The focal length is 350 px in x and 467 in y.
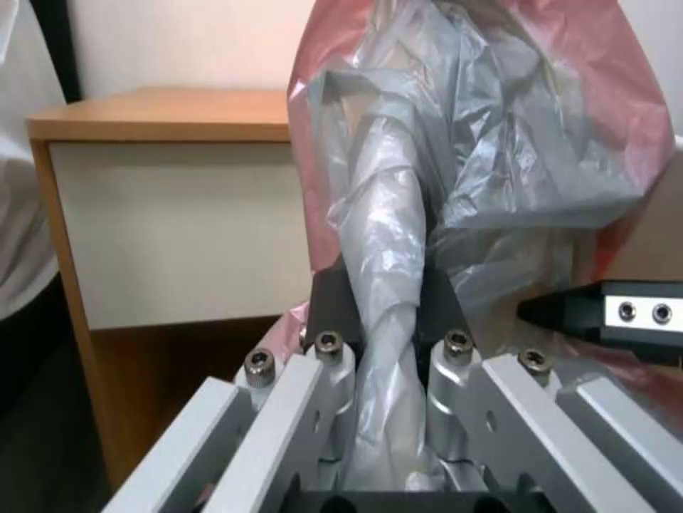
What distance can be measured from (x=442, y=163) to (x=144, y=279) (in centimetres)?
33.3

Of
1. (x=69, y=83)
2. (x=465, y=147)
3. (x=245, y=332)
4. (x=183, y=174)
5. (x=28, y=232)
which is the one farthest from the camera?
(x=245, y=332)

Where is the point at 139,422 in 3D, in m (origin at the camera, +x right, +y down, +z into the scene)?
(-0.287, 0.175, 0.490)

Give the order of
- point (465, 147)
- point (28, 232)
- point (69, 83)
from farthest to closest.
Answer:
point (69, 83) > point (28, 232) > point (465, 147)

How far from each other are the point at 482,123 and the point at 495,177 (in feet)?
0.050

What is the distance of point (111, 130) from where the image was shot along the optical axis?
29.4cm

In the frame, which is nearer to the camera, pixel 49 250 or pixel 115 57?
pixel 49 250

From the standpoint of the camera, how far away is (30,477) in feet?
1.555

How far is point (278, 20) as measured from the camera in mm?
601

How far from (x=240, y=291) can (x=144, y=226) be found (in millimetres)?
104

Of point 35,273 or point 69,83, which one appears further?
point 69,83

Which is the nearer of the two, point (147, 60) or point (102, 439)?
point (102, 439)

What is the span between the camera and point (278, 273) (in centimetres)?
37.8

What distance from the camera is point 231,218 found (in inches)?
13.78

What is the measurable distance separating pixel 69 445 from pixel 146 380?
17.5 cm

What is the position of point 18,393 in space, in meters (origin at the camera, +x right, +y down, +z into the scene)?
(-0.403, 0.126, 0.430)

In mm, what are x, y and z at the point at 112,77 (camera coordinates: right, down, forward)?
(-386, -227, 579)

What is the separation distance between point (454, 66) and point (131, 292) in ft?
1.166

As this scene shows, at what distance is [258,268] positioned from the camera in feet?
1.222

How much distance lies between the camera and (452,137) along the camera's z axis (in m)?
0.124

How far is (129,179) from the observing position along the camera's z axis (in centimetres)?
32.0

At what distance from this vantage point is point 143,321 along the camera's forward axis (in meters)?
0.369

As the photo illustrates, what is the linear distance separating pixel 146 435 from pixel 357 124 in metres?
0.537
